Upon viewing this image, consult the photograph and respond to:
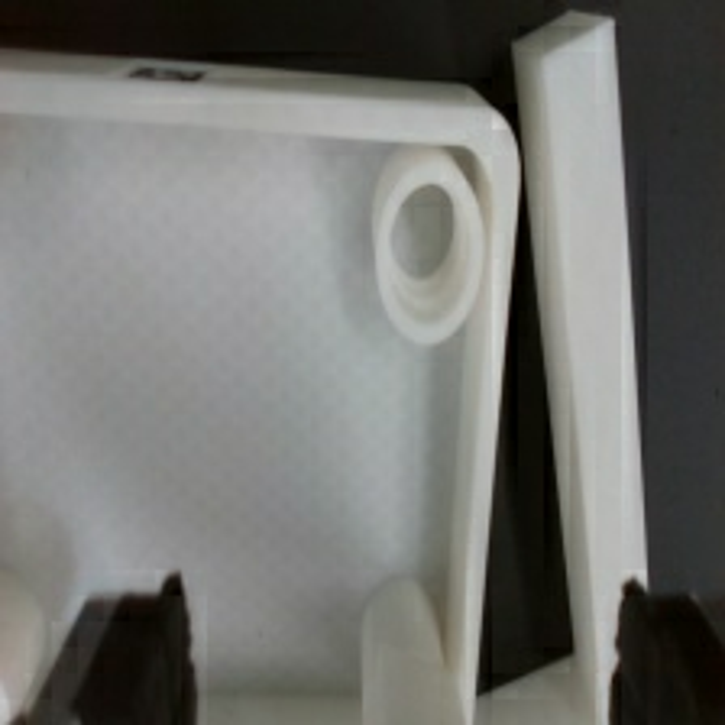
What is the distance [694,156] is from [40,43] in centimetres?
22.2

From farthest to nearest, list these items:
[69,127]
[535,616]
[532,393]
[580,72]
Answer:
[535,616] > [532,393] > [69,127] > [580,72]

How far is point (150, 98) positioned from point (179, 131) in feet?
0.105

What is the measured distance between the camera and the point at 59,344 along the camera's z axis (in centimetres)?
18.6

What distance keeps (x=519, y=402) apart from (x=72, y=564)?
18.1cm

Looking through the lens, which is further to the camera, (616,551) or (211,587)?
(211,587)

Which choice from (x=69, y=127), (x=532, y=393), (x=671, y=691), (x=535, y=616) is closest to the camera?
(x=671, y=691)

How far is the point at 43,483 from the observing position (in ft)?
0.649

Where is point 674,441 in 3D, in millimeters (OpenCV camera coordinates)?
(124, 19, 207)

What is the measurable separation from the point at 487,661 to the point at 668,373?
100 millimetres

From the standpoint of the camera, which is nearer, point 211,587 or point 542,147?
point 542,147

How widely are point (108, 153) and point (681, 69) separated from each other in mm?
195

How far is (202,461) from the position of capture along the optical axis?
19.8cm

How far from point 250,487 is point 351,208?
0.074m

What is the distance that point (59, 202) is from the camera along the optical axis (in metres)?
0.175

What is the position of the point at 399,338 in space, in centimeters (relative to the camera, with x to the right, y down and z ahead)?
(1.2, -0.4, 19.0)

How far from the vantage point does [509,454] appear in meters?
0.204

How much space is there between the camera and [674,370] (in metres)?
0.200

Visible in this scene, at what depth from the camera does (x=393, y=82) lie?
0.558ft

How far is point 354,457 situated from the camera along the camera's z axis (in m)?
0.200

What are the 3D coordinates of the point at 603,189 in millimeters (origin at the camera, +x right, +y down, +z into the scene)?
(70, -28, 153)

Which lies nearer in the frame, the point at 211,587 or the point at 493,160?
the point at 493,160

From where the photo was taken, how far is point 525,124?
16.8 cm
